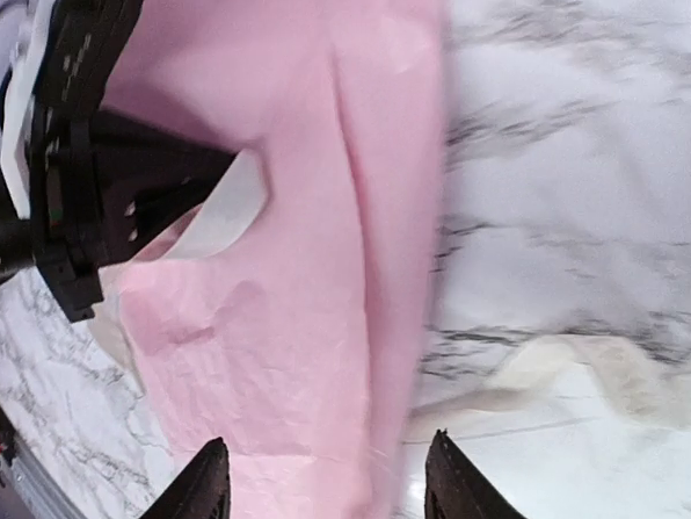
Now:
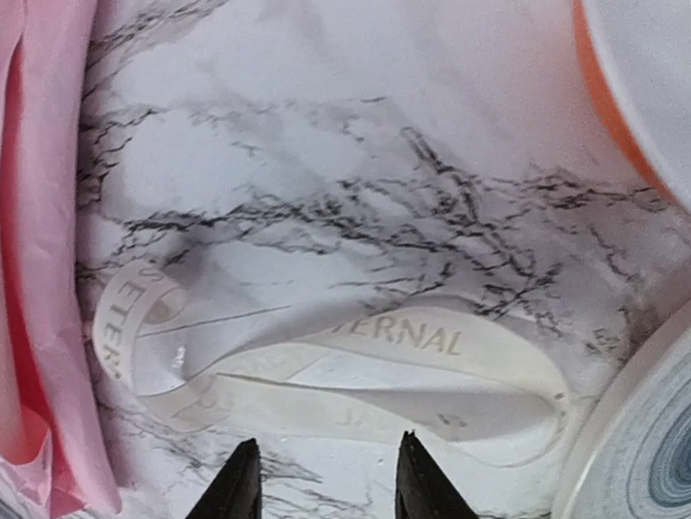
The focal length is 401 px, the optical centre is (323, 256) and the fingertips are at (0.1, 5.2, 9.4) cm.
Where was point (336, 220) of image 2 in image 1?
[645, 344]
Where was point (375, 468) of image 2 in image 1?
out of view
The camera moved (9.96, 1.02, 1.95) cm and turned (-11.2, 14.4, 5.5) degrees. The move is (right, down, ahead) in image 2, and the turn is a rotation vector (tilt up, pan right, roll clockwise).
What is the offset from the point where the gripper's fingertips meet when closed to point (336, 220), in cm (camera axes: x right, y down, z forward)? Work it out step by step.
In image 1: (645, 344)
Lens distortion: too large to triangulate
Estimated depth ≈ 14.7 cm
Right of the camera = (x − centre x) × depth / focal length = (336 − 323) × 14.7 / 401 = 0.5 cm
Down from the camera = (y − centre y) × depth / focal length = (220 − 256) × 14.7 / 401 = -1.3 cm
Offset = (right, down, depth) − fingertips = (0.5, -1.3, 14.7) − (0.1, 5.2, 9.4) = (0.4, -6.5, 5.3) cm
Between the fingers? no
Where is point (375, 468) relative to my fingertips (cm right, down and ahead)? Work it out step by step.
In image 1: out of view, so can't triangulate
Estimated depth ≈ 16.1 cm
Right of the camera ≈ 2.3 cm
Down from the camera ≈ 9.4 cm
Offset = (right, down, depth) − fingertips = (2.3, 9.4, 16.1) − (0.1, 5.2, 9.4) = (2.2, 4.2, 6.7) cm
Between the fingers? no
